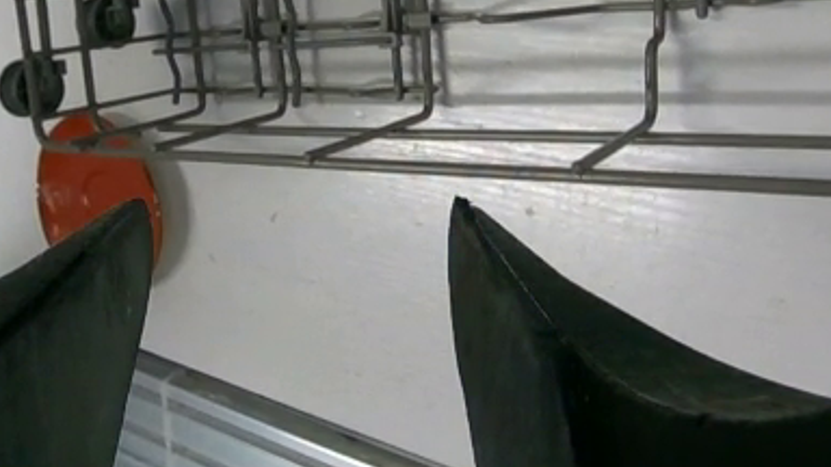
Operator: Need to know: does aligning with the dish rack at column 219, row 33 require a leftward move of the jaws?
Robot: yes
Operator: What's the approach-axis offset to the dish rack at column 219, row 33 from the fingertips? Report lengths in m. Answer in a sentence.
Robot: The forward distance from the fingertips along the gripper's pointing direction to the dish rack at column 219, row 33 is 0.237 metres.
